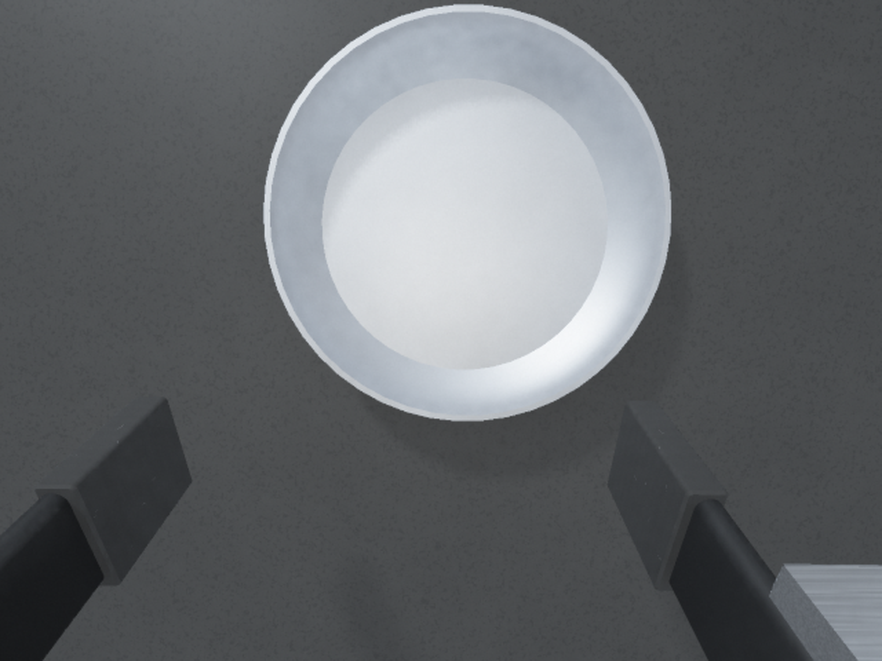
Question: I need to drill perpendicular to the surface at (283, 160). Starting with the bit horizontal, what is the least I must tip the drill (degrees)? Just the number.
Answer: 24

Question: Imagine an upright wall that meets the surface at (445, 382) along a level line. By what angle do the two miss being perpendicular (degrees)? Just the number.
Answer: 39

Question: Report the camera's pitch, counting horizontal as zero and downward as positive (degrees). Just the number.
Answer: 84

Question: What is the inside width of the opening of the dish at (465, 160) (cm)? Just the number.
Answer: 11.6

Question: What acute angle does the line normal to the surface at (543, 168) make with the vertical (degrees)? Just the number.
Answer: 0

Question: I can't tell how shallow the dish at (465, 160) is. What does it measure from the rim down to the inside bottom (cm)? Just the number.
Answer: 1.4

